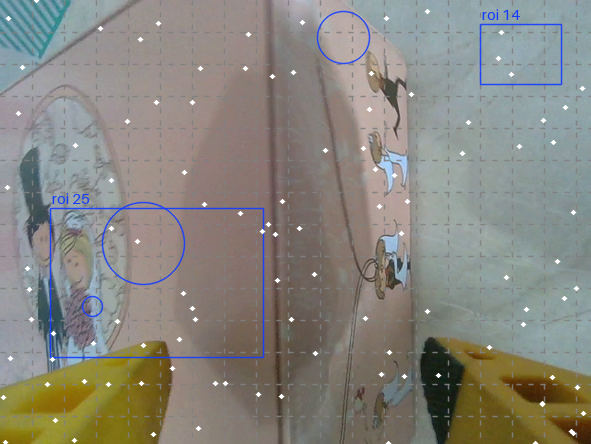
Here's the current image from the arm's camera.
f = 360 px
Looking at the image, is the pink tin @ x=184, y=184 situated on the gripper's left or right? left
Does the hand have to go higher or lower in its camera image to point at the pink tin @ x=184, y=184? up
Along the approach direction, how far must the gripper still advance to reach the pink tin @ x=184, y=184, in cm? 2.9
